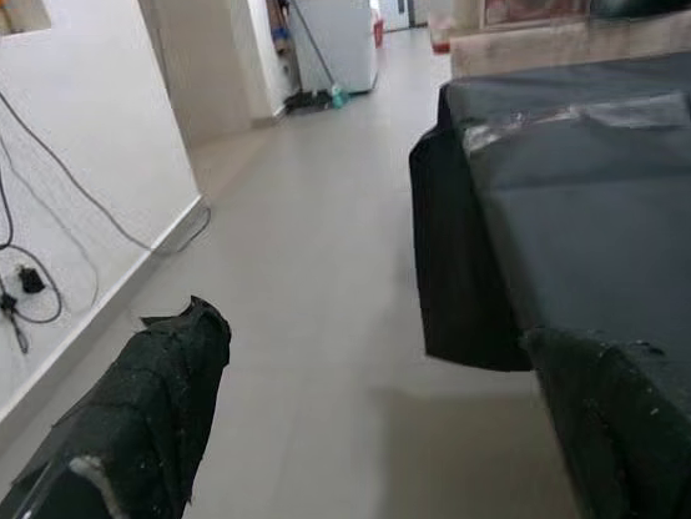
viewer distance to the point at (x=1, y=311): 116 cm
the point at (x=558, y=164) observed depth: 35 cm
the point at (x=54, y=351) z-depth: 130 cm
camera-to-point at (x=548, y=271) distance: 25 cm
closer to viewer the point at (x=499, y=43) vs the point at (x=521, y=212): The point at (x=521, y=212)
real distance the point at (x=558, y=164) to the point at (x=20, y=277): 126 cm
